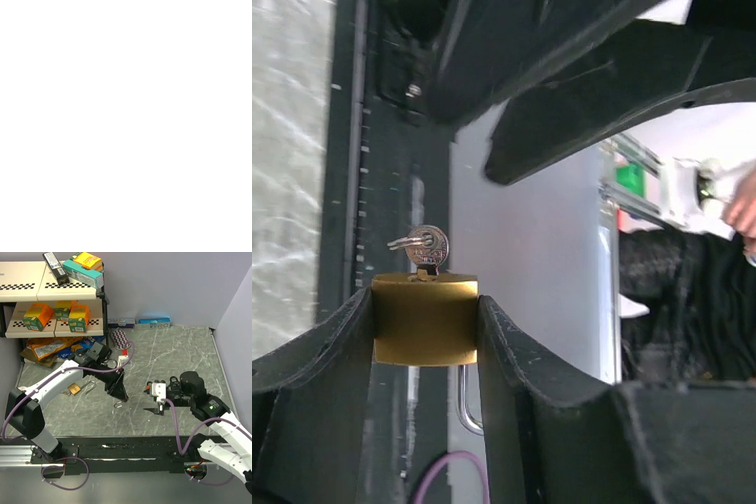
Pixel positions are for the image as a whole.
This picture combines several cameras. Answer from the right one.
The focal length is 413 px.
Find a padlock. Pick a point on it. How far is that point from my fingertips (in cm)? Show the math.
Where the fingertips would meet: pixel (429, 303), depth ≈ 14.9 cm
Padlock: pixel (425, 334), depth ≈ 14.0 cm
Forward = object depth - fingertip depth = 14.0 - 14.9 = -0.9 cm
Right of the fingertips ≈ -0.1 cm
Down from the fingertips ≈ 0.9 cm
Straight-line distance = √(forward² + right² + down²) = √((-0.9)² + (-0.1)² + 0.9²) = 1.3 cm
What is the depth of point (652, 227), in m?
0.96
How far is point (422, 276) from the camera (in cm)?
14.4
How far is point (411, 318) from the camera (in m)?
0.14
